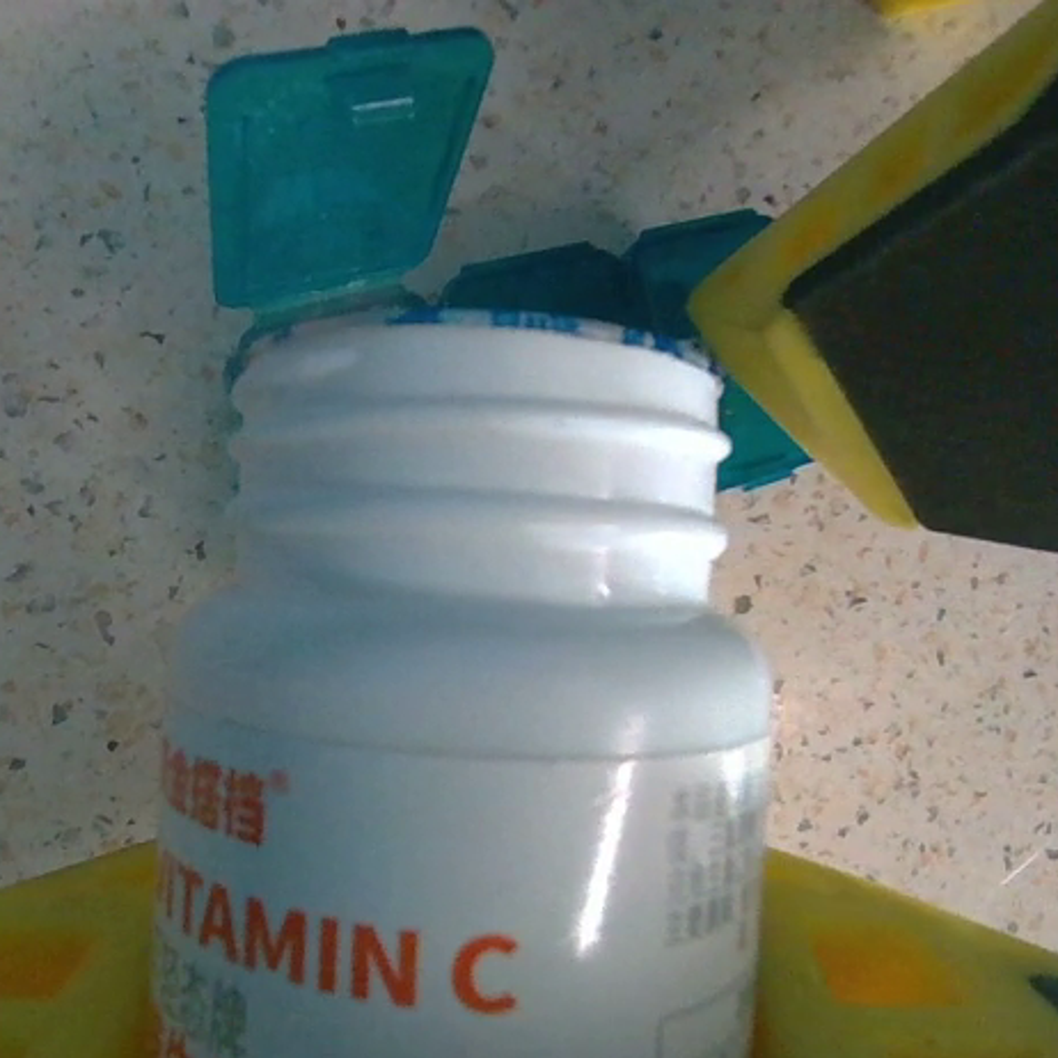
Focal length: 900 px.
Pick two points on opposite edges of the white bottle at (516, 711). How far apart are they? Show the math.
Physical span ≈ 3.8 cm
Endpoints: (174, 700), (766, 720)
Apparent span = √((766 - 174)² + (720 - 700)²) = 592 px
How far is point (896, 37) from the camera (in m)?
0.17
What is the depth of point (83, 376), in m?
0.13
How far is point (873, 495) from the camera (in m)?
0.10
